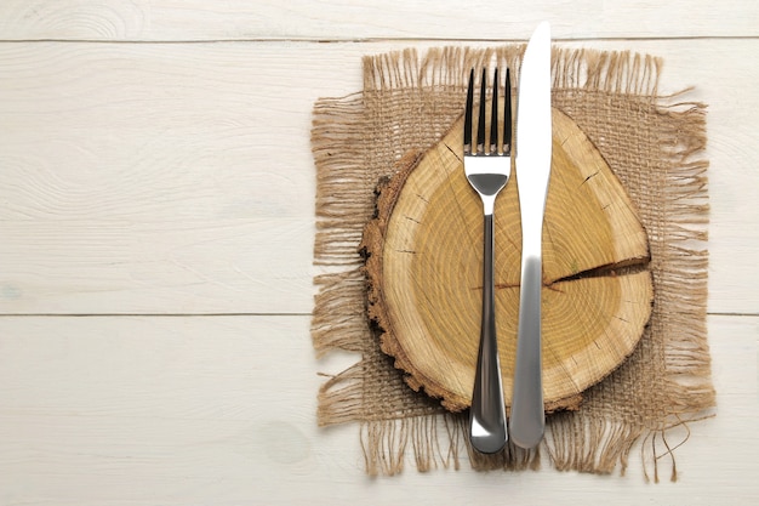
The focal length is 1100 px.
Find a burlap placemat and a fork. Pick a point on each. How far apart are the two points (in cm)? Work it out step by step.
Burlap placemat: pixel (650, 183), depth ~ 61.8 cm
Fork: pixel (486, 185), depth ~ 58.9 cm
Difference in the image plane ~ 9.5 cm
Depth difference = 61.8 - 58.9 = 2.9 cm
Distance = sqrt(difference in the image plane**2 + depth difference**2) = sqrt(9.5**2 + 2.9**2) = 9.9 cm
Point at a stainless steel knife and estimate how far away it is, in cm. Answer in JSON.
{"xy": [531, 229], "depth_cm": 58.6}
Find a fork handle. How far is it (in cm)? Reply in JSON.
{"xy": [489, 367], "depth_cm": 57.5}
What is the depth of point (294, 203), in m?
0.63
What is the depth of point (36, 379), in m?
0.62
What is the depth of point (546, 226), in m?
0.59
